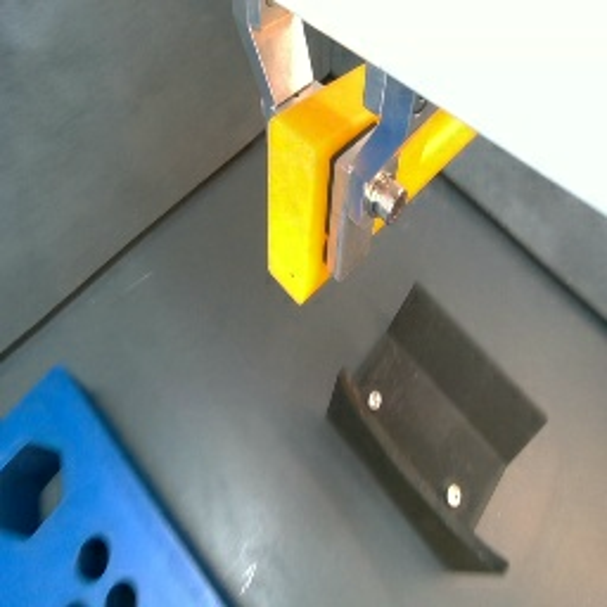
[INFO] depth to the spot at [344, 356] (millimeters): 317
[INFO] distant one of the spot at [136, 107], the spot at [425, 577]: spot at [136, 107]
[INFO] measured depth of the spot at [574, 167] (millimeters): 61
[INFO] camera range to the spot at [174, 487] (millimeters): 276
